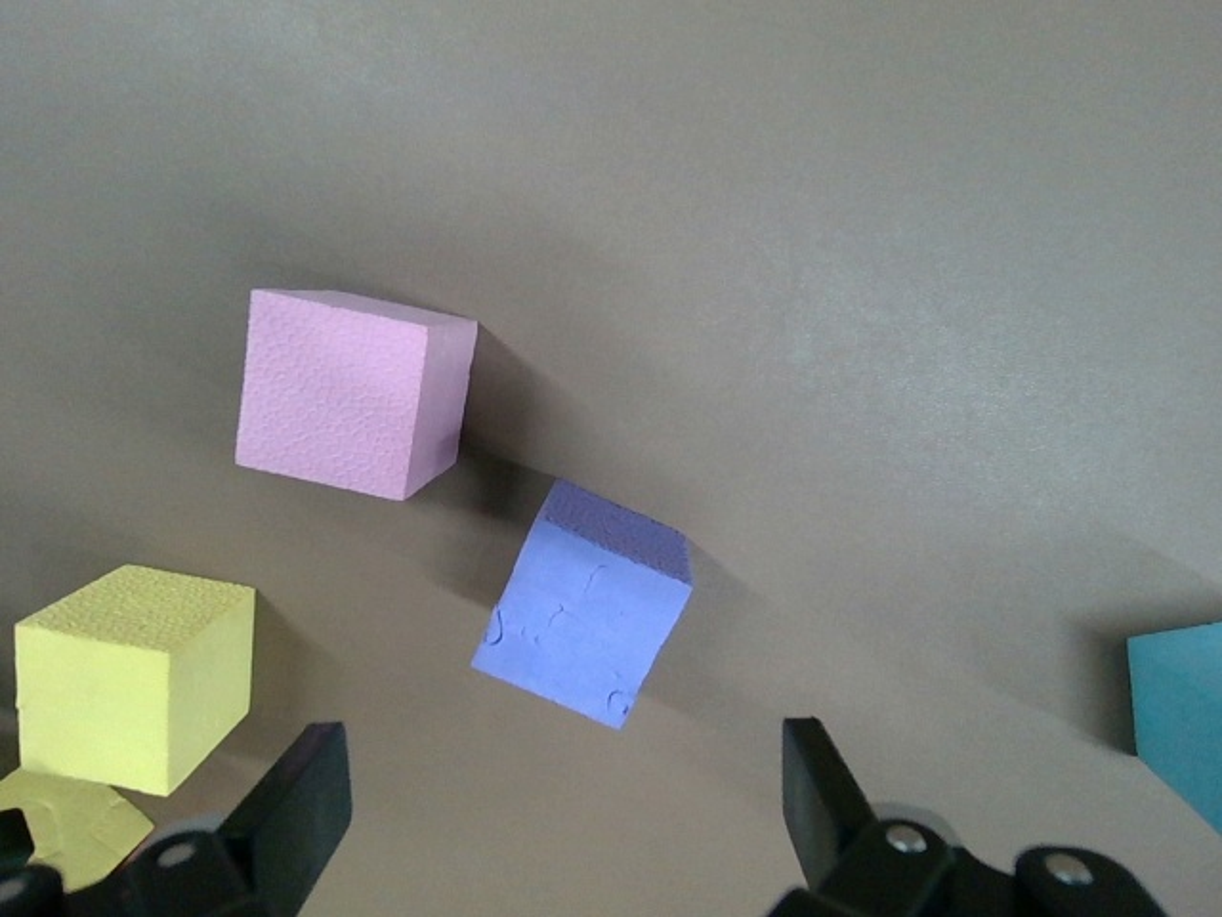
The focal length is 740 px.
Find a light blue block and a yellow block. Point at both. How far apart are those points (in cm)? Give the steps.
Light blue block: pixel (592, 602), depth ~ 25.5 cm
Yellow block: pixel (134, 667), depth ~ 27.1 cm
Gap across the image ~ 17.2 cm
Depth gap = 27.1 - 25.5 = 1.6 cm
Straight-line distance = sqrt(gap across the image**2 + depth gap**2) = sqrt(17.2**2 + 1.6**2) = 17.3 cm
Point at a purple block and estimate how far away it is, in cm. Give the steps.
Position in the image: (354, 390)
Edge pixels: (245, 374), (462, 412)
Size in the image = sqrt((462 - 245)**2 + (412 - 374)**2) = 220 px
Real size ~ 7.8 cm
Depth = focal length * real size / size in the image = 740 * 7.8 / 220 = 26.2 cm
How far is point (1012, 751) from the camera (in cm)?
32.2
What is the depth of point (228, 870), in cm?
9.9
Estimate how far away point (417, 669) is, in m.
0.331
